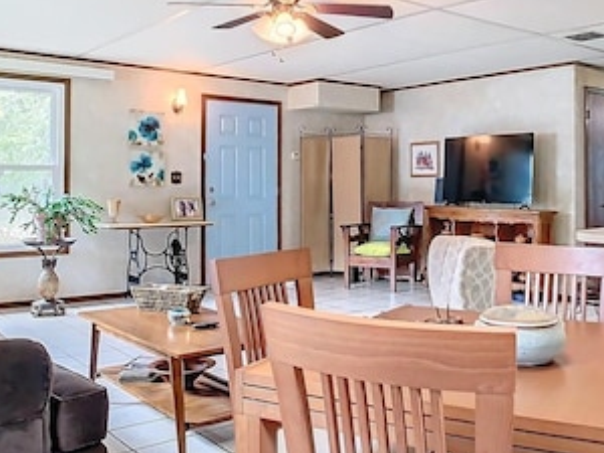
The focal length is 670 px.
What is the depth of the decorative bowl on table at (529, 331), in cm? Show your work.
Edge pixels: (477, 323), (564, 323)
Physical size ≈ 20.5 cm
Apparent size = 564 - 477 = 87 px
Distance = focal length * physical size / apparent size = 670 * 20.5 / 87 = 157.9 cm
